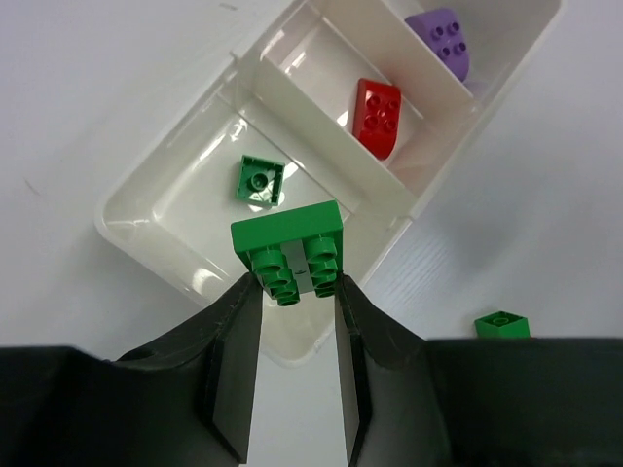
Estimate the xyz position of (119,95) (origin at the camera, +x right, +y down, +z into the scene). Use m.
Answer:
(-0.142, -0.100, 0.273)

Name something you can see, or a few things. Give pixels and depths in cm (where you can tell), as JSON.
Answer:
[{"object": "white tray", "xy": [161, 238]}, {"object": "green lego", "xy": [287, 248], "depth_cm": 11.1}]

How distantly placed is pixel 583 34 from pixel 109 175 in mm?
467

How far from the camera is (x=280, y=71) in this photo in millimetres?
238

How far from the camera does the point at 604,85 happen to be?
395mm

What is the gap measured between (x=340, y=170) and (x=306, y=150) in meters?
0.03

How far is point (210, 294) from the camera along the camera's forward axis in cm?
22.0

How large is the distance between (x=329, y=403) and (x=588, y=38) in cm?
44.2

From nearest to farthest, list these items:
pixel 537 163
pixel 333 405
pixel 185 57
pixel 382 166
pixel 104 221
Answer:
pixel 104 221 → pixel 382 166 → pixel 185 57 → pixel 333 405 → pixel 537 163

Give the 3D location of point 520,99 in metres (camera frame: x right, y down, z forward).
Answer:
(0.199, -0.130, 0.367)

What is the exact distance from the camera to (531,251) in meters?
0.37

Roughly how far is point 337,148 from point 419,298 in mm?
157

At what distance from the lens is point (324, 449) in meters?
0.32

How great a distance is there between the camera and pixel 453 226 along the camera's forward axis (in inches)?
13.76

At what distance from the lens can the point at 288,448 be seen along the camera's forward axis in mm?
313

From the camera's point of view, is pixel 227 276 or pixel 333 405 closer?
pixel 227 276

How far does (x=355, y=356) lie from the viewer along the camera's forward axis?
0.07 m

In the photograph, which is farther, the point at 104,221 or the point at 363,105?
the point at 363,105
